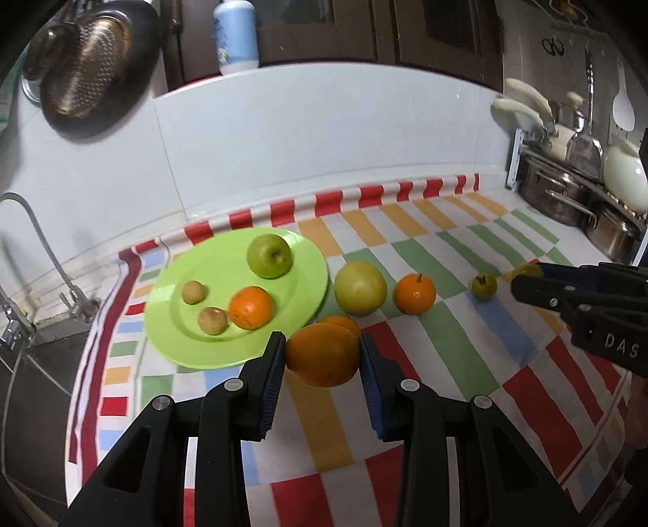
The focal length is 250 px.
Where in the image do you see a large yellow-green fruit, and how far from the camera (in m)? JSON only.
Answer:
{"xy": [360, 288], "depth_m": 0.212}

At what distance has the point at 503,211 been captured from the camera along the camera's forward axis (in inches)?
14.54

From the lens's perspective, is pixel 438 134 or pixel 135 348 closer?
pixel 135 348

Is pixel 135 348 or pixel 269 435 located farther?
pixel 135 348

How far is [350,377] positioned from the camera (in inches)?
4.30

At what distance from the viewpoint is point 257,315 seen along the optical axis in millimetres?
209

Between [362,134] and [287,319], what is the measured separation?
0.31 m

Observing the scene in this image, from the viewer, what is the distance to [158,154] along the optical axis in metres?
0.27

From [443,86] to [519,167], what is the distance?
11.67 inches

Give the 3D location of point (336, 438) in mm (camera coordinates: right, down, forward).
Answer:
(11, 116, 149)

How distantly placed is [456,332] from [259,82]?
0.39 m

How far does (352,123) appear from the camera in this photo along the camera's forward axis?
33.5 centimetres

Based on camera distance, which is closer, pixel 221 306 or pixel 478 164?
pixel 221 306

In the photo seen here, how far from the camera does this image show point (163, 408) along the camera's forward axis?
2.36 inches

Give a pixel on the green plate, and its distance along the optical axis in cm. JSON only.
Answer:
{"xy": [211, 345], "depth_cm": 20.8}

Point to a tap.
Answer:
(47, 245)

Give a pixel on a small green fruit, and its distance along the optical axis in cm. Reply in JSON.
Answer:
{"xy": [484, 287], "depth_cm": 22.1}

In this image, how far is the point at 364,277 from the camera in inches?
8.48

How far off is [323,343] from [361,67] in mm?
389

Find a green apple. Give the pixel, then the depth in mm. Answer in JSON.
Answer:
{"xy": [270, 256], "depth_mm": 258}

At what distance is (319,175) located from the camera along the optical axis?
1.238 feet

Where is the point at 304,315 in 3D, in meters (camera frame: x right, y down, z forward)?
(-0.015, 0.036, 0.220)

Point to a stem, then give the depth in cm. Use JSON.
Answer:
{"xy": [419, 277], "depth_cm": 21.6}
